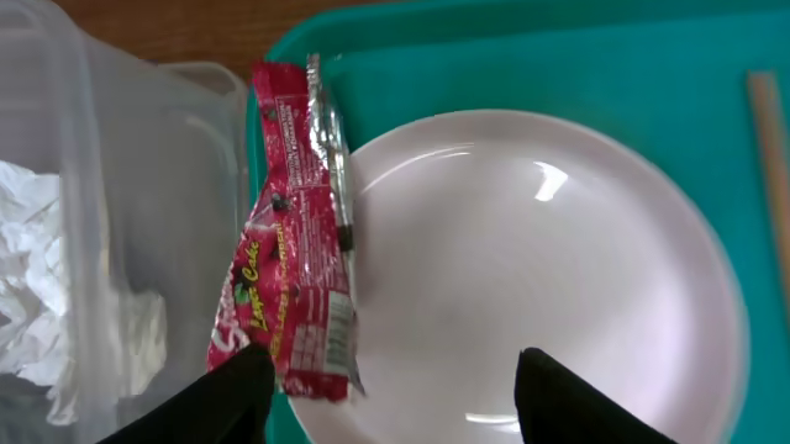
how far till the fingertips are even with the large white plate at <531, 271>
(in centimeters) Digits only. 7.9
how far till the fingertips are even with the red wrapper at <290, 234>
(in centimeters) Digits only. 7.6
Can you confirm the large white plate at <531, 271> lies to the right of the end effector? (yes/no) yes
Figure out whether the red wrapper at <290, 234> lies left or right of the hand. left
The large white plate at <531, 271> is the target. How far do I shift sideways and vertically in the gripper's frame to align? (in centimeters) 6.1 right / 2.5 down
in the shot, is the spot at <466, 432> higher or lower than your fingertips lower
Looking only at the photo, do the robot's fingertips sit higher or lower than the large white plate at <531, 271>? lower
